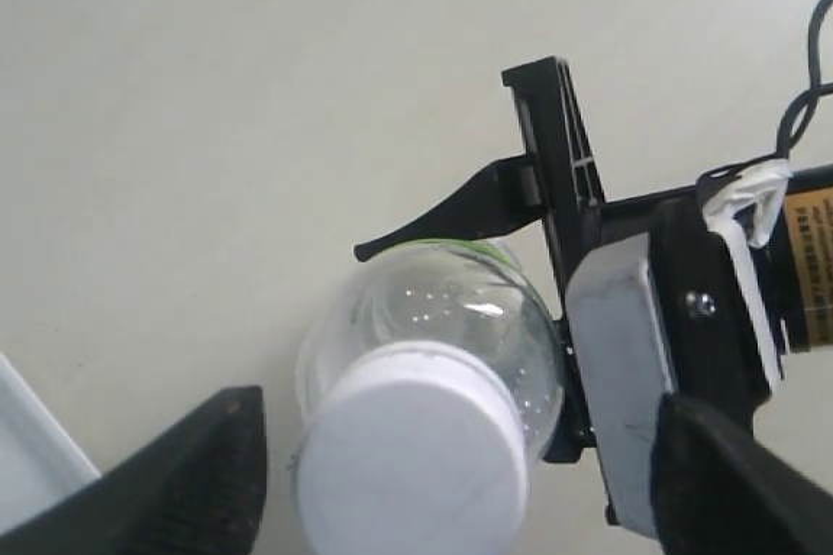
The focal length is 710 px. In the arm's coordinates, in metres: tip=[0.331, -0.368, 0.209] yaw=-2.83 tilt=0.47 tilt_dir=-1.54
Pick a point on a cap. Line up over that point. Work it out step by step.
Cap: at (410, 467)
Where the gripper would land: (466, 438)
Gap right in the image ≈ -0.010 m
Gap up in the image ≈ -0.004 m
Image right, in the arm's axes = (cos(yaw), sin(yaw)) = (cos(-2.83), sin(-2.83)) = (-0.952, -0.307)
Image up, in the arm's axes = (-sin(yaw), cos(yaw)) = (0.307, -0.952)
Move = gap right × image right + gap up × image up = -0.010 × (-0.952, -0.307) + (-0.004) × (0.307, -0.952) = (0.008, 0.007) m
New position = tip + move = (0.331, -0.368) + (0.008, 0.007) = (0.339, -0.361) m
Length of the move = √(0.008² + 0.007²) = 0.011 m
Lined up before moving (within 0.02 m)? 0.011 < 0.02, so yes
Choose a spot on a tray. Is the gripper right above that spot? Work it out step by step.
Tray: at (31, 447)
Where the gripper would land: (466, 438)
Gap right in the image ≈ -0.164 m
Gap up in the image ≈ -0.036 m
Image right, in the arm's axes = (cos(yaw), sin(yaw)) = (cos(-2.83), sin(-2.83)) = (-0.952, -0.307)
Image up, in the arm's axes = (-sin(yaw), cos(yaw)) = (0.307, -0.952)
Move = gap right × image right + gap up × image up = -0.164 × (-0.952, -0.307) + (-0.036) × (0.307, -0.952) = (0.145, 0.085) m
New position = tip + move = (0.331, -0.368) + (0.145, 0.085) = (0.476, -0.283) m
Length of the move = √(0.145² + 0.085²) = 0.168 m
Lined up (within 0.02 m)? 0.168 ≥ 0.02, so no
